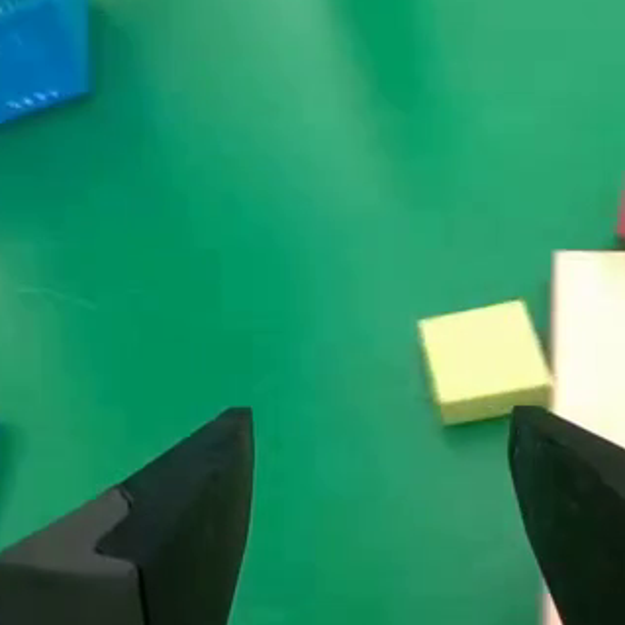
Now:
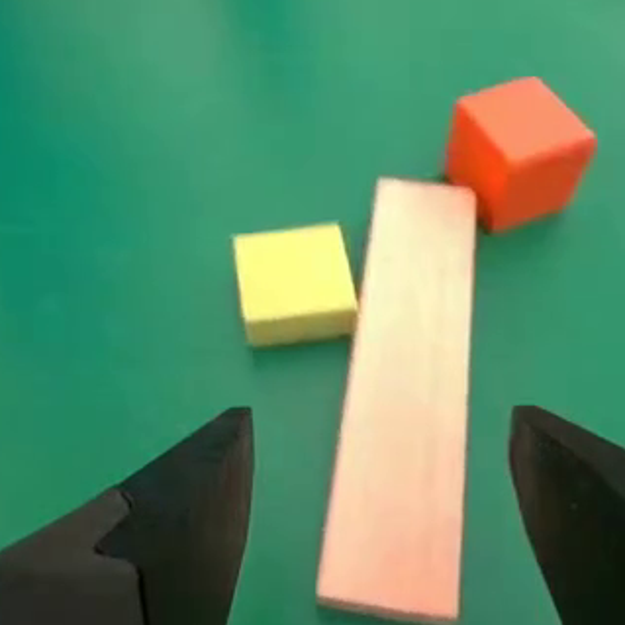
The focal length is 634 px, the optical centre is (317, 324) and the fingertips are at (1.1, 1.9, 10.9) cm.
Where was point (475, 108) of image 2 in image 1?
out of view
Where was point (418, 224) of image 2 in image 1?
[601, 292]
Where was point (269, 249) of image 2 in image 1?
[454, 329]
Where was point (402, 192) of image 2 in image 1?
[581, 263]
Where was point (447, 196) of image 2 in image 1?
out of view
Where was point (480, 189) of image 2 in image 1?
out of view
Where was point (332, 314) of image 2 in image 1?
[525, 388]
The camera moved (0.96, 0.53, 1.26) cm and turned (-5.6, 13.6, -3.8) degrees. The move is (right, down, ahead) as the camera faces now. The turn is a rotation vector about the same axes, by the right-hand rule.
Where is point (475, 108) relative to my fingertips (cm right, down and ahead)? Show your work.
In image 1: out of view, so can't triangulate
Estimated depth ≈ 18.1 cm
Right of the camera = (x - centre x) × depth / focal length = (475 - 317) × 18.1 / 634 = 4.5 cm
Down from the camera = (y - centre y) × depth / focal length = (108 - 324) × 18.1 / 634 = -6.2 cm
Offset = (right, down, depth) - fingertips = (4.5, -6.2, 18.1) - (1.1, 1.9, 10.9) = (3.4, -8.1, 7.2) cm
Between the fingers? no
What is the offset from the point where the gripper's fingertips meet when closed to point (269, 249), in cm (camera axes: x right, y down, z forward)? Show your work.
In image 1: (454, 329)
Lens distortion: small
Corrected for the turn = (454, 329) rotated by (5.6, -13.6, 3.8) degrees = (303, 271)
Parallax in x = 303 - 269 = 34 px
Pixels from centre = 303 - 317 = -14 px
Depth = (focal length × move right - pixels from centre × move ahead) / parallax = (634 × 0.96 - (-14) × 1.26) / 34 = (608.64 - (-17.64)) / 34 = 626.28 / 34 = 18.4 cm
Right of the camera = (x - centre x) × depth / focal length = (269 - 317) × 18.4 / 634 = -1.4 cm
Down from the camera = (y - centre y) × depth / focal length = (249 - 324) × 18.4 / 634 = -2.2 cm
Offset = (right, down, depth) - fingertips = (-1.4, -2.2, 18.4) - (1.1, 1.9, 10.9) = (-2.5, -4.1, 7.5) cm
Between the fingers? no
